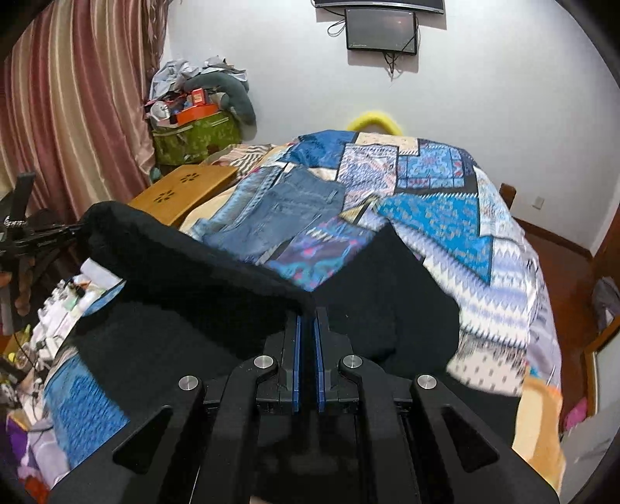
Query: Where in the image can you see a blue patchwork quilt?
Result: (445,216)
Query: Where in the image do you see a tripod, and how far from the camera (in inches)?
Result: I can't spot any tripod.
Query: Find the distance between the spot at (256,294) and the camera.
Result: Approximately 5.0 in.
